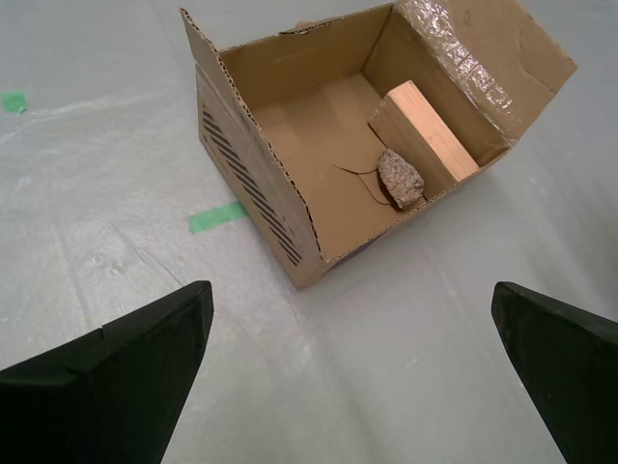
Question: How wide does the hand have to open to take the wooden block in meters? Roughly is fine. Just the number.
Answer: 0.06

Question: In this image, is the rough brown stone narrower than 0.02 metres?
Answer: no

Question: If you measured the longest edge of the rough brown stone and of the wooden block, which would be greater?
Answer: wooden block

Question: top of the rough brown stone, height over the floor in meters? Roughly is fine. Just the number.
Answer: 0.03

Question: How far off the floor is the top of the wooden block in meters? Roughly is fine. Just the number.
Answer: 0.07

